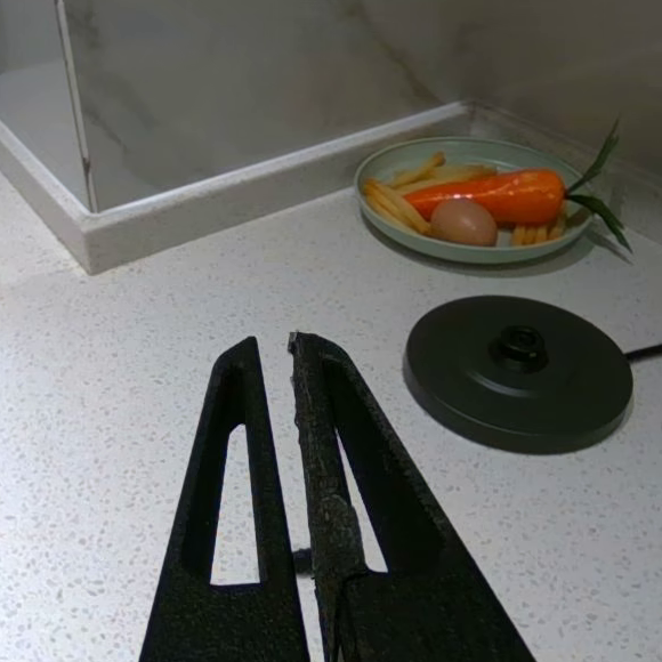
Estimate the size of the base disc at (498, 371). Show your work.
Actual size ≈ 13.6 cm
Edge pixels: (403, 355), (632, 395)
Size in the image = √((632 - 403)² + (395 - 355)²) = 232 px
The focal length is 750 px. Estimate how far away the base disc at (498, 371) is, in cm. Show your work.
Depth = focal length · actual size / size in the image = 750 · 13.6 / 232 = 44.0 cm
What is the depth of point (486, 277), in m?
0.55
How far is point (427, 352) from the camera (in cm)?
47.5
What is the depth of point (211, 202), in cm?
60.2
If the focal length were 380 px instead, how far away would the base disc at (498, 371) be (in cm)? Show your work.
Depth = focal length · actual size / size in the image = 380 · 13.6 / 232 = 22.3 cm
